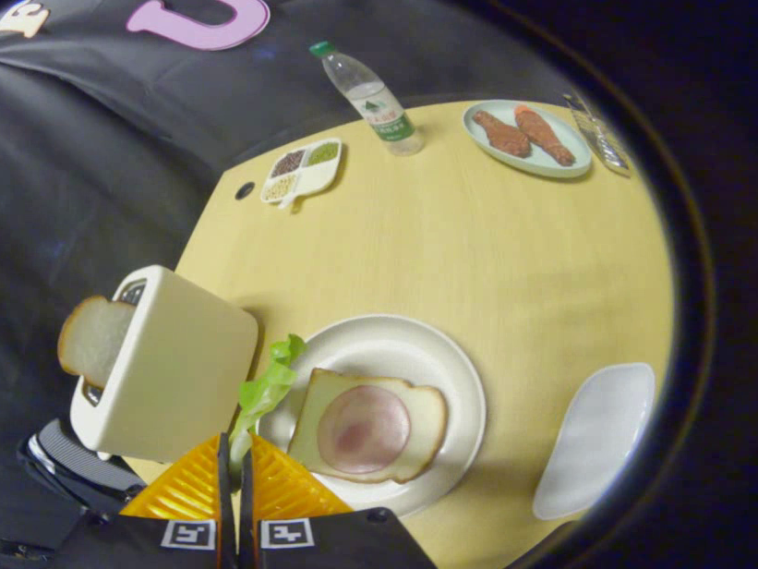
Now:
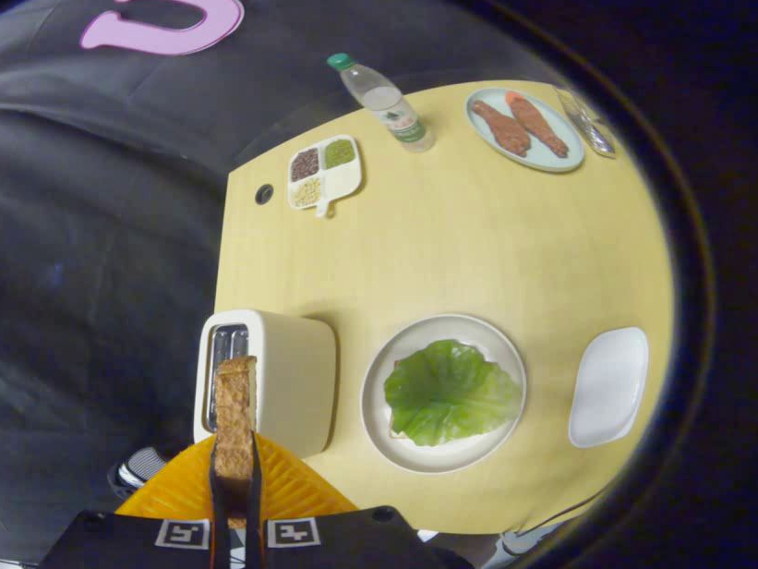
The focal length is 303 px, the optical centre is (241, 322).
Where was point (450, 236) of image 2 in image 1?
[414, 235]
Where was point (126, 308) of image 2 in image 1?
[85, 279]
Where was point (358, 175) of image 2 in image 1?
[333, 173]
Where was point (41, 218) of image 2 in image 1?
[38, 175]
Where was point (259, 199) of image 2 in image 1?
[239, 196]
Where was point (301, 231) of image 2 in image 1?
[264, 225]
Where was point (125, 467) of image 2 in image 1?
[35, 437]
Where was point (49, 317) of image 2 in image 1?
[11, 268]
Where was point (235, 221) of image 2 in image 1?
[211, 214]
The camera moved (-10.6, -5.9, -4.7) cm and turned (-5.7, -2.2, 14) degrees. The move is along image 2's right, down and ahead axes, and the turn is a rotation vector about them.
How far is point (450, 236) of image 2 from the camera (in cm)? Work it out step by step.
In image 1: (414, 235)
Lens distortion: too large to triangulate
Estimated depth ~ 32.2 cm
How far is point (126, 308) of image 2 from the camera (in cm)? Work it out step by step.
In image 1: (85, 279)
Lens distortion: too large to triangulate
Estimated depth ~ 78.4 cm
